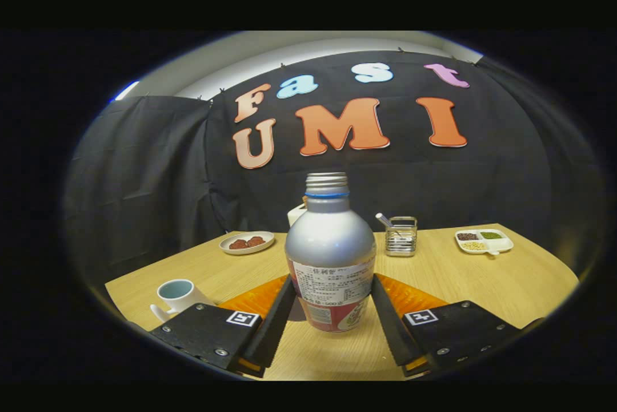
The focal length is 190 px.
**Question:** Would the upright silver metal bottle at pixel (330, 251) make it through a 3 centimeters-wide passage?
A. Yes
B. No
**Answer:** B

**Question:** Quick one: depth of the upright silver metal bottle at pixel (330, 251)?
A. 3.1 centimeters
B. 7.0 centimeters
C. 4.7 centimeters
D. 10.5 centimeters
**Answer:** D

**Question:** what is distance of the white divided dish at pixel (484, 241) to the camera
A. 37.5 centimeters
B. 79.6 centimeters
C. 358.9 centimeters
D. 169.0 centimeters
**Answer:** A

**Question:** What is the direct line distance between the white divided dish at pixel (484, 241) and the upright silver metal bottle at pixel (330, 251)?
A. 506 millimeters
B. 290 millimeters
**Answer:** A

